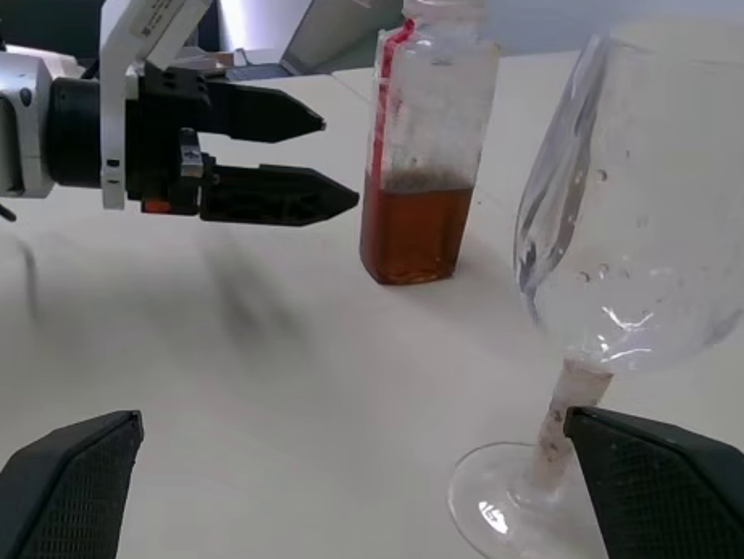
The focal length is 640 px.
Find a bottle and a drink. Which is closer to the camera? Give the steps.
Bottle: pixel (434, 63), depth ≈ 30.2 cm
Drink: pixel (413, 231), depth ≈ 35.8 cm
Comparison: 30.2 < 35.8
Answer: bottle
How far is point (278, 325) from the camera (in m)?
0.350
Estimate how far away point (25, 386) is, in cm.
31.1
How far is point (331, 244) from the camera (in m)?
0.415
